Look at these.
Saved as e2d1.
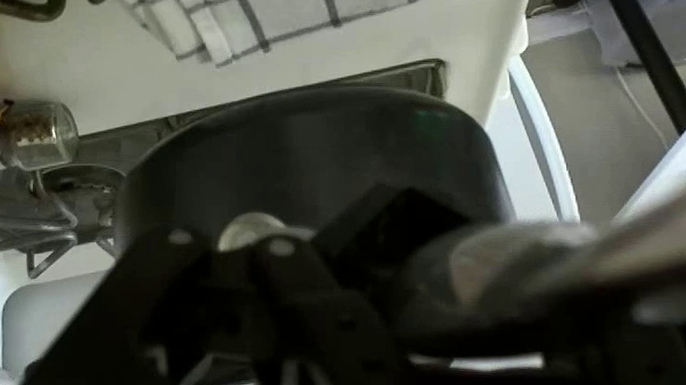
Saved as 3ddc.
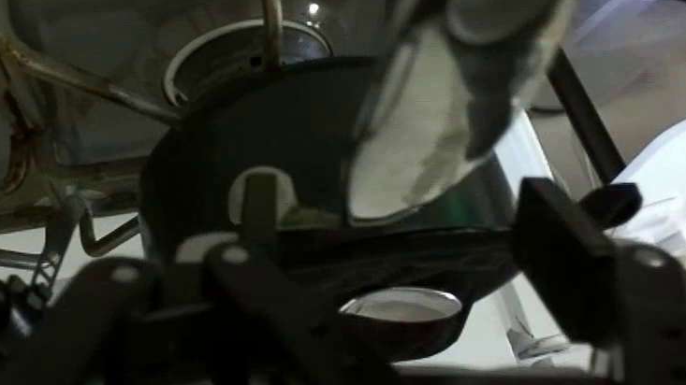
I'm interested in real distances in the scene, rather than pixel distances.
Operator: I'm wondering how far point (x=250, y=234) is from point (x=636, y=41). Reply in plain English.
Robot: Somewhere around 71.9 inches.
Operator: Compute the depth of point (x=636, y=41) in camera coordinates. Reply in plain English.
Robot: Maybe 69.4 inches.
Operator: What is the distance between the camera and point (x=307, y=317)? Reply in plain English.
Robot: About 3.9 inches from the camera.
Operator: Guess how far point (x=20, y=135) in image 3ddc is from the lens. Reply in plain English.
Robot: Looks like 12.6 inches.
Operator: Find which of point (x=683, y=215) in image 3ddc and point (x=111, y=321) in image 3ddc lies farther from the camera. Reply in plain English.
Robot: The farther one is point (x=683, y=215) in image 3ddc.
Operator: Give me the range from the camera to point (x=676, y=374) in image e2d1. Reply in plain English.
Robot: Maybe 3.5 inches.
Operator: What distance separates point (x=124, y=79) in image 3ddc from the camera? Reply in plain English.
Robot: Somewhere near 12.8 inches.
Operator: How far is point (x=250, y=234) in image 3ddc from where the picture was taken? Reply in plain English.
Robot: Roughly 5.4 inches from the viewpoint.
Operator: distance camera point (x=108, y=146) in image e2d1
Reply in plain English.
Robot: Maybe 21.2 inches.
